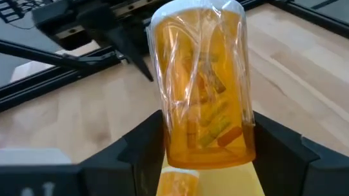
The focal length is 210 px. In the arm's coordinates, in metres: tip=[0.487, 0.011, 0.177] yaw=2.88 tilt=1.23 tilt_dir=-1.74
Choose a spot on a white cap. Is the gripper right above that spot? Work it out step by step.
White cap: at (193, 4)
Going straight down, the gripper lands at: (210, 118)
Offset right in the image ≈ 0.003 m
Offset up in the image ≈ 0.018 m
Image right, in the arm's axes = (cos(yaw), sin(yaw)) = (cos(2.88), sin(2.88)) = (-0.966, 0.259)
Image up, in the arm's axes = (-sin(yaw), cos(yaw)) = (-0.259, -0.966)
Move = offset right * image right + offset up * image up = 0.003 * (-0.966, 0.259) + 0.018 * (-0.259, -0.966) = (-0.008, -0.017) m
Target = tip + move = (0.487, 0.011) + (-0.008, -0.017) = (0.479, -0.006) m
Length of the move = sqrt((-0.008)^2 + (-0.017)^2) = 0.019 m
Lined up (within 0.02 m)? 0.019 < 0.02, so yes
